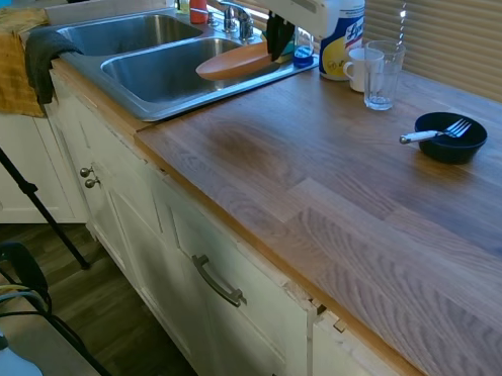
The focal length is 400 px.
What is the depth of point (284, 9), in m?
0.697
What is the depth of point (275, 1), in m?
0.700
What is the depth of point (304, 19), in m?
0.684
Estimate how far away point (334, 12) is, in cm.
66.4
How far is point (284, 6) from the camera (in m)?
0.694
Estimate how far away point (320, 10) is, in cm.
65.6
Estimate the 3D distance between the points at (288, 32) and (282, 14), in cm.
4.2
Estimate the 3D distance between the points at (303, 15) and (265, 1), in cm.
8.2
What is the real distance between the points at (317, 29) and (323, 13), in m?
0.034
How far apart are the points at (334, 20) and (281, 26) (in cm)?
10.5
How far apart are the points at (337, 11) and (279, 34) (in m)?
0.124
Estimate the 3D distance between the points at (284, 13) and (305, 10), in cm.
4.5
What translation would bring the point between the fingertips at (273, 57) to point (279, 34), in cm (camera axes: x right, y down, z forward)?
1.6, -3.2, -4.8
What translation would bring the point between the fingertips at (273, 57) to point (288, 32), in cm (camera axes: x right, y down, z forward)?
3.2, -3.6, -4.6
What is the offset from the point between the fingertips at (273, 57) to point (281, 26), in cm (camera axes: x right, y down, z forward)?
2.0, -4.3, -5.9
